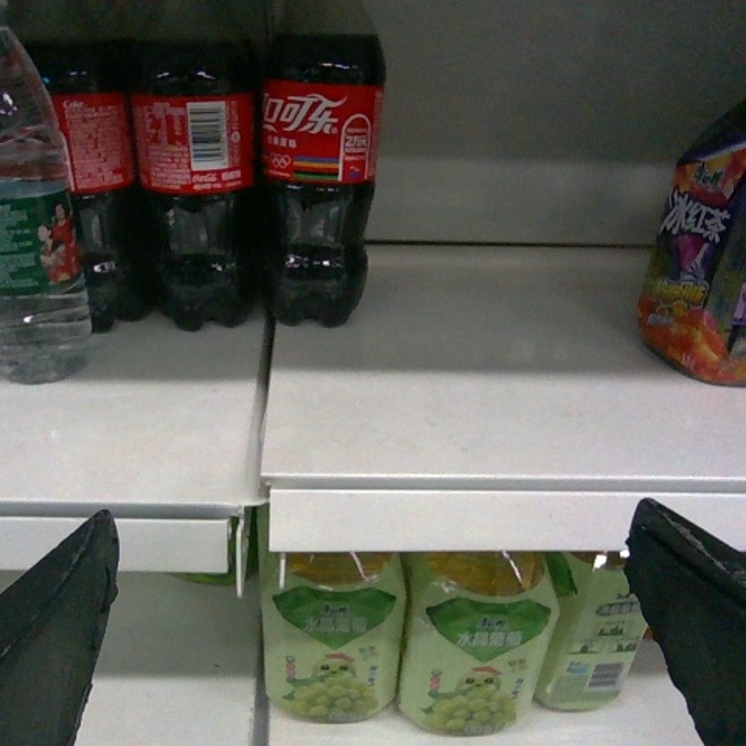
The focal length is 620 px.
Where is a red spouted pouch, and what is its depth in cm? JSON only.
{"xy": [720, 294], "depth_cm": 35.4}
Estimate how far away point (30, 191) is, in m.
0.331
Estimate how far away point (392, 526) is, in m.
0.288
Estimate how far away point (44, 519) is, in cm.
29.3
